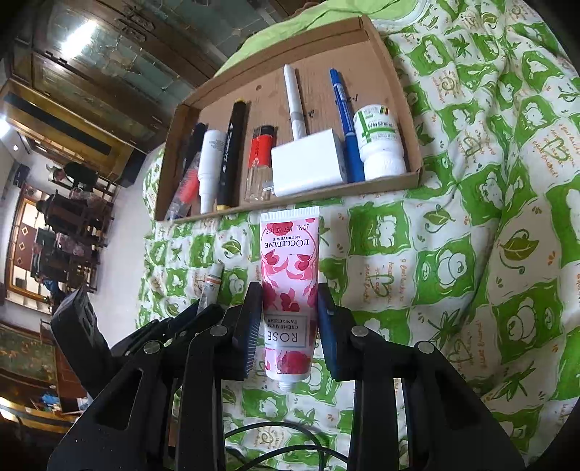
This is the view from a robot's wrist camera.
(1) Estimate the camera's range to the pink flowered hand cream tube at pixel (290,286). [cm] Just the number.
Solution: 11.1
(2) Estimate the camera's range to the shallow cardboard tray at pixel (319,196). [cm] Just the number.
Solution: 16.4
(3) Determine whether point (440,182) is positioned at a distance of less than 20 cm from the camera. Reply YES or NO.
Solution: YES
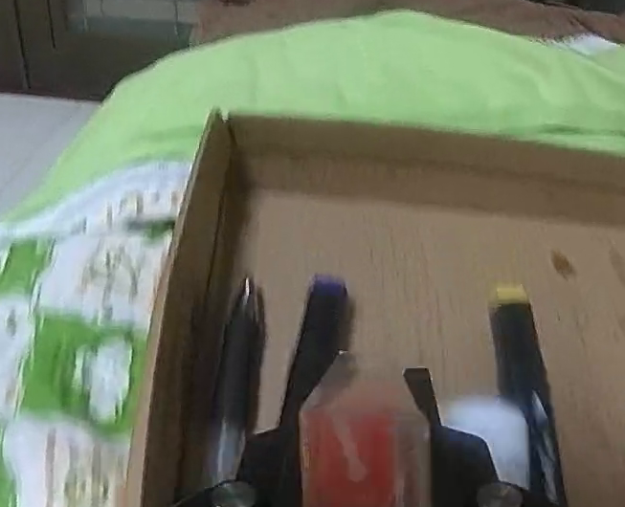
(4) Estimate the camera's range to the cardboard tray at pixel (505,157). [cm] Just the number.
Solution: 21.9
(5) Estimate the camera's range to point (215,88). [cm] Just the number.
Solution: 31.0
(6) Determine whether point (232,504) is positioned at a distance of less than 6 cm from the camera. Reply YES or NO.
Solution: NO
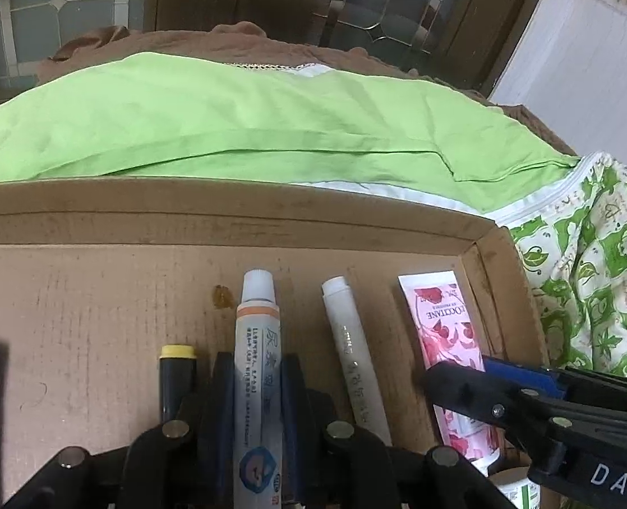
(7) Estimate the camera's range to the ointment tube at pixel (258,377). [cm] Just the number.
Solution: 10.6
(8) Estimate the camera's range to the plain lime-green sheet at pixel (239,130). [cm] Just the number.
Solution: 16.7
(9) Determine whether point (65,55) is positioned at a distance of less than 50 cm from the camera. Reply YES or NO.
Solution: YES
